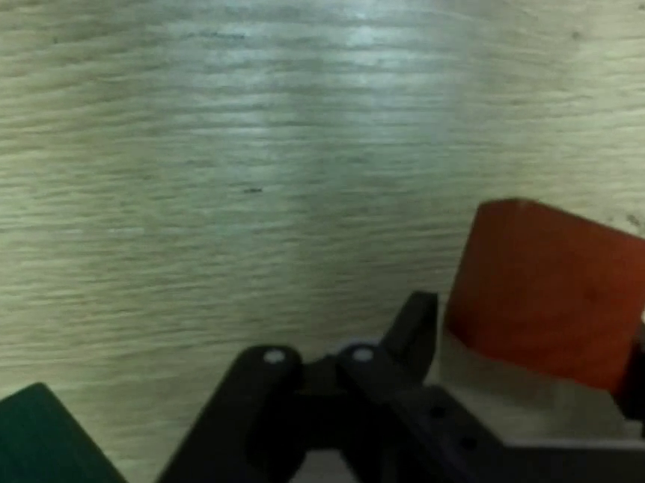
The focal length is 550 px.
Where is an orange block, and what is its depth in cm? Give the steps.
Position in the image: (556, 271)
Edge pixels: (461, 263), (641, 320)
Span in the image = sqrt((641 - 461)^2 + (320 - 263)^2) = 189 px
Real span ≈ 4.9 cm
Distance = focal length * real span / span in the image = 550 * 4.9 / 189 = 14.3 cm
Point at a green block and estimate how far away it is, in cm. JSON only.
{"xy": [14, 466], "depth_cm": 12.3}
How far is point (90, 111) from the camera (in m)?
0.156
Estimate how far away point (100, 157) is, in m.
0.158
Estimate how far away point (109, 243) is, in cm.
16.0
